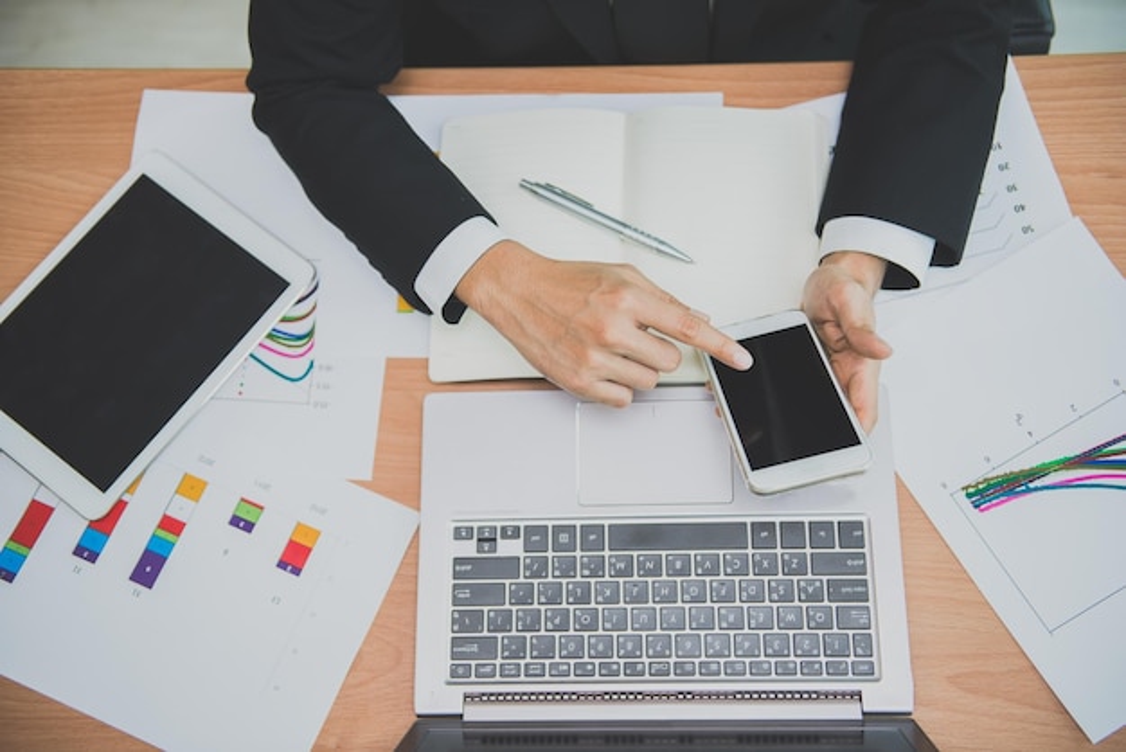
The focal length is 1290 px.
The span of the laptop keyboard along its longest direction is 27.2 cm.
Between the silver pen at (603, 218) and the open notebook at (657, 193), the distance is 4.4 cm.
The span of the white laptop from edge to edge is 32.0 cm.
